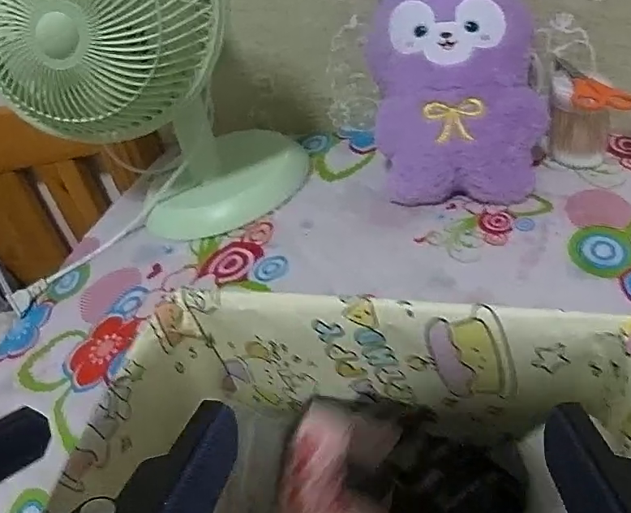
Q: Give me the depth of pixel [536, 38]. Use inches. Leave out the unit.
A: 15.7
Q: Does the camera see pixel [136, 90] from a shorter distance than pixel [515, 505]?
A: no
Q: Looking at this photo, what's the depth of pixel [133, 380] (inches)? Leave out the unit.
A: 7.4
Q: How far is pixel [480, 269] to pixel [515, 505] (inches)? Leave out the unit.
A: 8.4
Q: What's the spatial distance between pixel [133, 380] and pixel [536, 38] (inches)? Leave out the unit.
A: 16.9
Q: Please report the distance between the lens and pixel [434, 242]. Use inches. Leave out the unit.
A: 14.0
Q: What's the distance to pixel [480, 269] from the camera position (inches)? Leave out the unit.
A: 12.7
